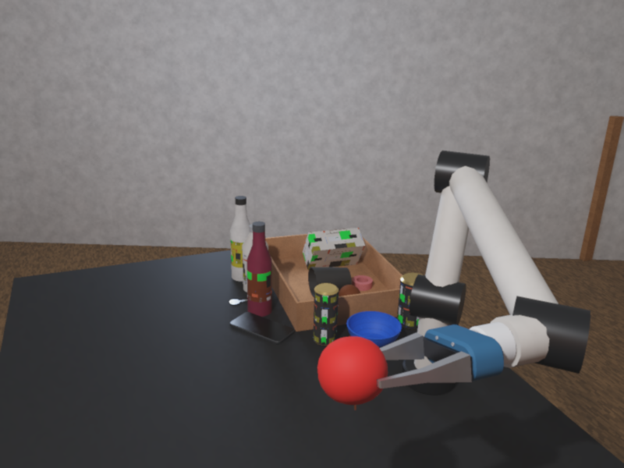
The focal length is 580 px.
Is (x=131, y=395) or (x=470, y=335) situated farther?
(x=131, y=395)

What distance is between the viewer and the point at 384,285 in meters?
1.568

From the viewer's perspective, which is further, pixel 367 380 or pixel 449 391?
pixel 449 391

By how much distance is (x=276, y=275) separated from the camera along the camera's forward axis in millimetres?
1491

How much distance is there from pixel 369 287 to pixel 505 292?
0.734 m

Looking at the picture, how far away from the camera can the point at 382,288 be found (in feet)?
5.110

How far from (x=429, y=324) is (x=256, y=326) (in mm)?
431

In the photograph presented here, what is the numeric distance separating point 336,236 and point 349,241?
0.037 metres

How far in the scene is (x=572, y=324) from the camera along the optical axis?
0.719m

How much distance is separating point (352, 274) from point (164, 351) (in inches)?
23.08

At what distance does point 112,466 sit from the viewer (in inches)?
37.28

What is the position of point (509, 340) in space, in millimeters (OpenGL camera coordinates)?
(243, -131, -710)

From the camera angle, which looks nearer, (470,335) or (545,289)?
(470,335)

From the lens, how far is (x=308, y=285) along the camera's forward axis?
1.560m

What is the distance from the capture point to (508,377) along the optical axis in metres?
1.202

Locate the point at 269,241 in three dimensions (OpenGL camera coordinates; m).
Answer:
(-0.124, -0.022, -1.682)

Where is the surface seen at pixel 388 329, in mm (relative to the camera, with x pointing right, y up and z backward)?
(175, -220, -1330)

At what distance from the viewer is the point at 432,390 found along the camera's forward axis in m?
1.132

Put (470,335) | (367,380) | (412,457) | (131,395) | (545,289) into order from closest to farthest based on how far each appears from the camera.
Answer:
(367,380) < (470,335) < (545,289) < (412,457) < (131,395)

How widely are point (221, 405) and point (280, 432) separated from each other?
0.135 m

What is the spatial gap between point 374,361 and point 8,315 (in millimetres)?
1096

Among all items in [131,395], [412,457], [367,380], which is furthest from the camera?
[131,395]

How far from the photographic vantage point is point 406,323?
4.459 feet
